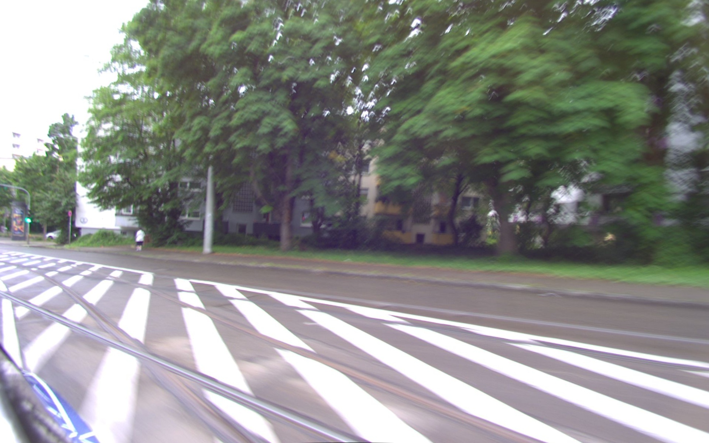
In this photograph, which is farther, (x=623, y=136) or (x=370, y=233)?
(x=370, y=233)

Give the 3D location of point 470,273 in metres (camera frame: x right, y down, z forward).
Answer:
(4.18, 1.78, 12.69)

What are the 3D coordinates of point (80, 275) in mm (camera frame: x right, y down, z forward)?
(-9035, 1810, 12401)

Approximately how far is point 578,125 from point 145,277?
14293mm

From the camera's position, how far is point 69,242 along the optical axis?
3576 centimetres

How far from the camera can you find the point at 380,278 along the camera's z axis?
12.6m

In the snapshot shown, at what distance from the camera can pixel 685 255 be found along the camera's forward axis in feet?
44.3

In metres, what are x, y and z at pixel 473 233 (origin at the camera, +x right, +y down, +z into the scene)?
(10.77, 1.12, 31.75)

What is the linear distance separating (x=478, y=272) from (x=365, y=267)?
4448mm

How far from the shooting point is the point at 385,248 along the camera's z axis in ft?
87.6

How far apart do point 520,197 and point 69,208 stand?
38373mm

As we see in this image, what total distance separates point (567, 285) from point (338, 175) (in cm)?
1221

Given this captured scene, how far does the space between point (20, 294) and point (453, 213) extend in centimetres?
2717

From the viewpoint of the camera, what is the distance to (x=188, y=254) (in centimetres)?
2353

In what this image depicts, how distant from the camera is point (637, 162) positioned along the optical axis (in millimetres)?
13530

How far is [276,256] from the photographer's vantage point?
65.8 feet

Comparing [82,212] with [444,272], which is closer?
[444,272]

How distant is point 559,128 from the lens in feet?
36.3

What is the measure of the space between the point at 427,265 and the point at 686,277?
25.4ft

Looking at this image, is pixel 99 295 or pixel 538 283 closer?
pixel 99 295

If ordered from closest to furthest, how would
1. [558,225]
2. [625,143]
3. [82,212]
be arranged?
1. [625,143]
2. [558,225]
3. [82,212]

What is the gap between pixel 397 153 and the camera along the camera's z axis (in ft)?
49.1

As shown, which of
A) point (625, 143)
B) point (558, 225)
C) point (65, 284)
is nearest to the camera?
point (65, 284)
